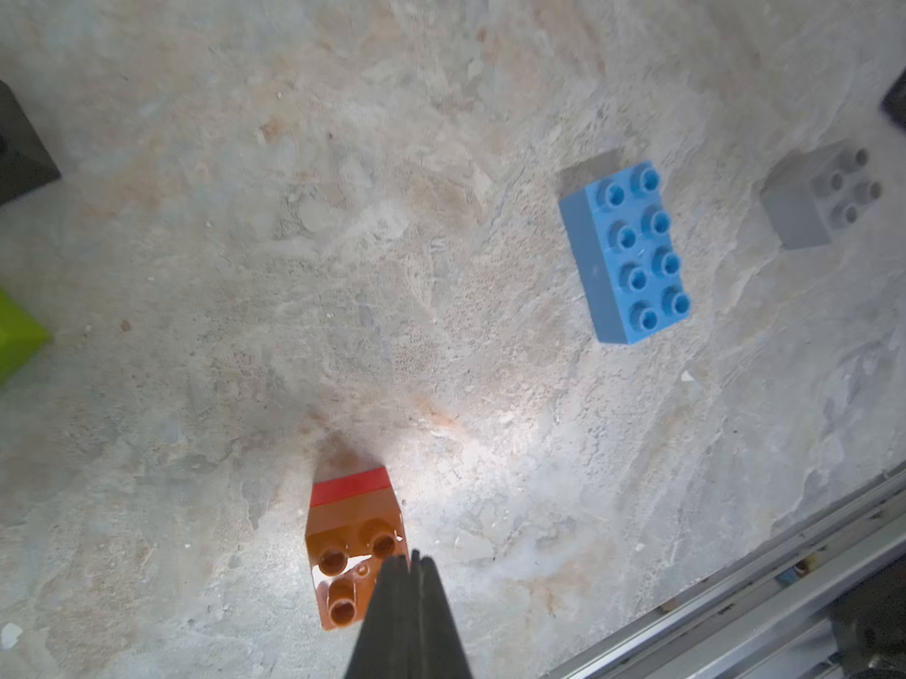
Q1. A person stands in front of the camera, facing it. Which of their hands, left or right, is farther from the blue brick @ (x=618, y=222)?
A1. right

Q2. If a marble started at the blue brick @ (x=618, y=222) and rolled straight toward the left edge of the photo, would it cross the photo's centre line?
A2. yes

